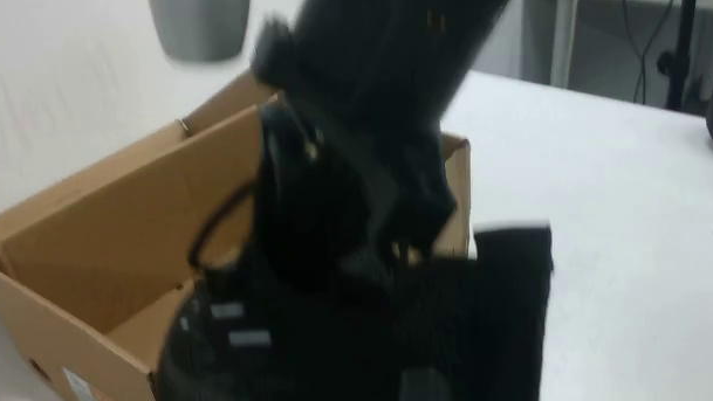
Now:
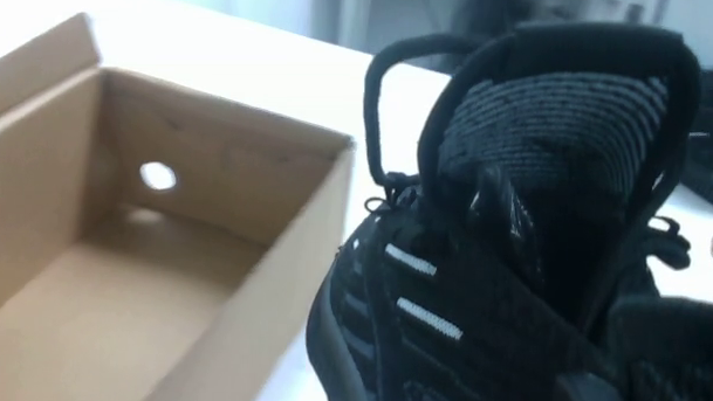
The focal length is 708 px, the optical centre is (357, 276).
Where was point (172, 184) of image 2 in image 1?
hidden
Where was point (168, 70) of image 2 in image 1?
hidden
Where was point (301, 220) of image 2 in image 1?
hidden
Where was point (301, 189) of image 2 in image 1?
hidden
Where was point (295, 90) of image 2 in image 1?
[468, 115]
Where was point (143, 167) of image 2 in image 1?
hidden
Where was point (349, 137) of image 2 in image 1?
[467, 138]
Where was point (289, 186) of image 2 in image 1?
hidden
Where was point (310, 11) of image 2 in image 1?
[523, 52]
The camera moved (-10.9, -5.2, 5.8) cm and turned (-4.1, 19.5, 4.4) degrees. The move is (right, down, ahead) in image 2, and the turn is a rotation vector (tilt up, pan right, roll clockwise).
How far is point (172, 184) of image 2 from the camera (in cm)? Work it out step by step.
Same point in image 1: hidden, so can't triangulate
Depth ≈ 58.2 cm
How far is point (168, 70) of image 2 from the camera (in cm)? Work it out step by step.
Same point in image 1: hidden, so can't triangulate
Depth ≈ 80.2 cm
